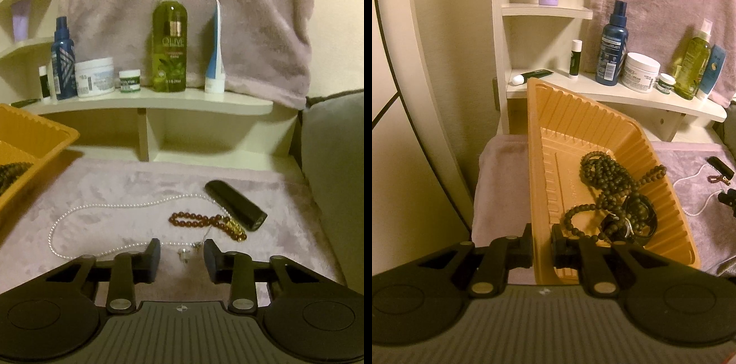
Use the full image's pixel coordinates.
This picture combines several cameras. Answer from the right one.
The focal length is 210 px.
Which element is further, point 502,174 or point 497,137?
point 497,137

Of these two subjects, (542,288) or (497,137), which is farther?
(497,137)

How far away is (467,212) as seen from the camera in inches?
26.93

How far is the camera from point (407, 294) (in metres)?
0.047

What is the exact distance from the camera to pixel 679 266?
66mm

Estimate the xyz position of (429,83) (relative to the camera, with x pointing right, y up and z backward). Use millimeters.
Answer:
(-234, 185, -307)

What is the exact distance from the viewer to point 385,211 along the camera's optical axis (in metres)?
0.277

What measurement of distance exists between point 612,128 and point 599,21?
0.191 metres

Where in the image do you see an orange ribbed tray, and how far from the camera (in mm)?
(577, 120), 307 mm

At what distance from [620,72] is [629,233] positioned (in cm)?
28.7

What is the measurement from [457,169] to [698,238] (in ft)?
1.836

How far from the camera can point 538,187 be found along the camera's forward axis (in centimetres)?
14.3

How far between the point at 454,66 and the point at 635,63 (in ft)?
1.105

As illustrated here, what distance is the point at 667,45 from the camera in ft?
0.955

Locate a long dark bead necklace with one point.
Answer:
(605,174)

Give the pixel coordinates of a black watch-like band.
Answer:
(639, 221)

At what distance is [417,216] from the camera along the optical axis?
397mm

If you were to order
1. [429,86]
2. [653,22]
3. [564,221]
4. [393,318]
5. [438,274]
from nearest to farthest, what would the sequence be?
[393,318] < [438,274] < [564,221] < [653,22] < [429,86]

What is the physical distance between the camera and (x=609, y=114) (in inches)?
12.27

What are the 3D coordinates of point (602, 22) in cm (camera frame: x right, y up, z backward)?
(8.5, 26.6, -26.5)
